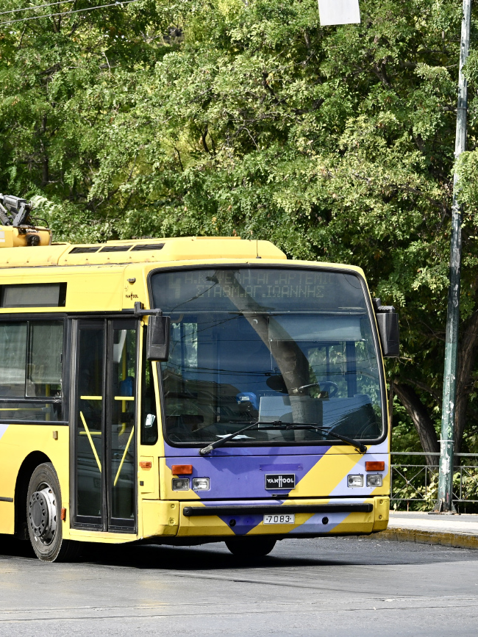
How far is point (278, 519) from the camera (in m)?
33.133
